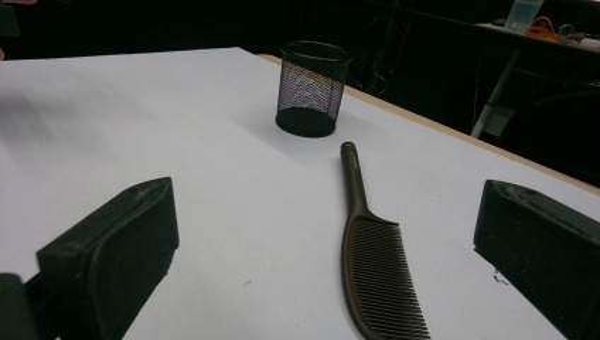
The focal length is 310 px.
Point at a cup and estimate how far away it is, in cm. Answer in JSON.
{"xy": [316, 61], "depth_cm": 33.7}
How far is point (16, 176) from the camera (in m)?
0.258
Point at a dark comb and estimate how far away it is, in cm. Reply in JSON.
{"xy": [379, 295], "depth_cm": 20.1}
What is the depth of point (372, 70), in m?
1.968
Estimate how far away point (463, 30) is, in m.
1.007
